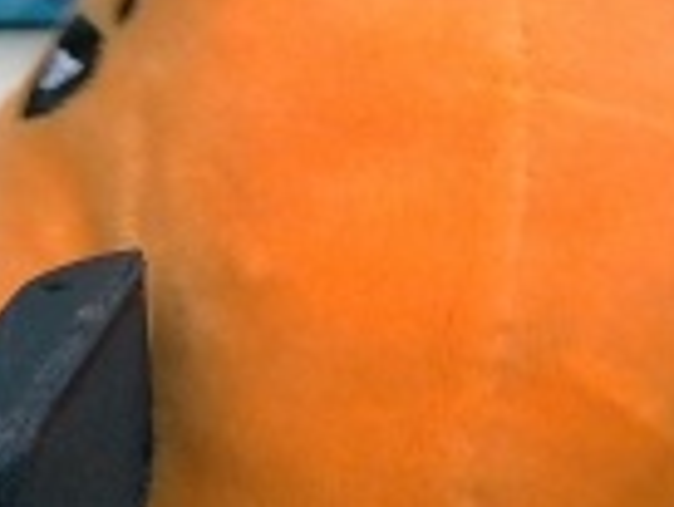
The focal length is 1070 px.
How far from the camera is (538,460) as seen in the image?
8.1 centimetres

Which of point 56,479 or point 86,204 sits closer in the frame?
point 56,479

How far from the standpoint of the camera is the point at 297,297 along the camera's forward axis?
8.4 centimetres

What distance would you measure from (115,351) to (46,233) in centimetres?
2.3

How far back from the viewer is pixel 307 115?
93 millimetres

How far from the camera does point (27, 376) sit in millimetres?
73

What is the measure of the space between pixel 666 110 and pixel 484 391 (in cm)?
2.9

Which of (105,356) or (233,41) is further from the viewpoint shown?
(233,41)

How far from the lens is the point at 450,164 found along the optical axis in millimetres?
84

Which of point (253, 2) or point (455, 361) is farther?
point (253, 2)

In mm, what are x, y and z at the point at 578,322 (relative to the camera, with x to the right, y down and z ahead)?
(19, 5, 83)

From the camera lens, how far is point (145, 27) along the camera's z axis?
0.320ft

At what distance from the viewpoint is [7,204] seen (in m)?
0.107

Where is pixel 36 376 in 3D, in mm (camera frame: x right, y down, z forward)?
(-20, 8, 73)

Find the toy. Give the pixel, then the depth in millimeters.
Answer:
[410,307], 82 millimeters

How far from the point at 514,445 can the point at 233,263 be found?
2.6cm

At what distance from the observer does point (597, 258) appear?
8.4 centimetres
